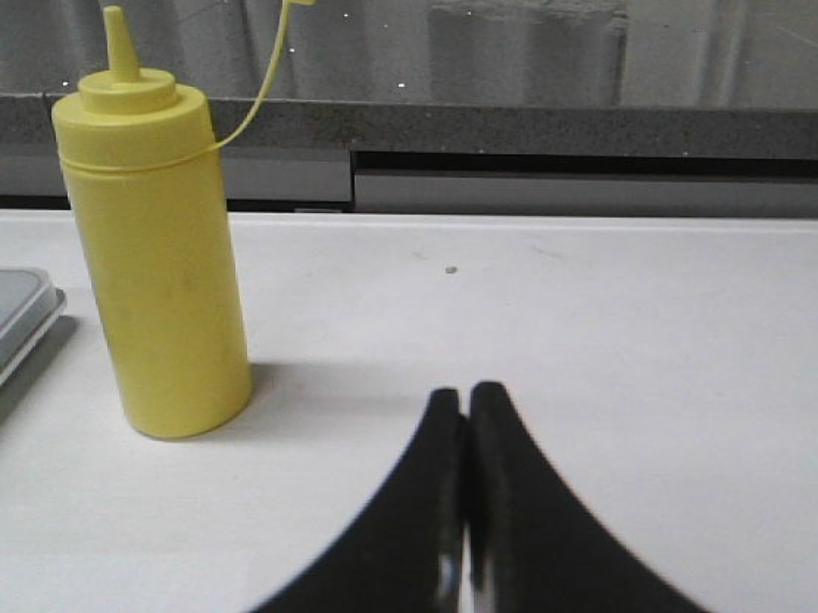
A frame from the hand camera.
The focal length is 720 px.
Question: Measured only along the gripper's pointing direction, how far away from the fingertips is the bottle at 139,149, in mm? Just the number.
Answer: 187

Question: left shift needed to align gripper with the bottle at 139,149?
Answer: Yes

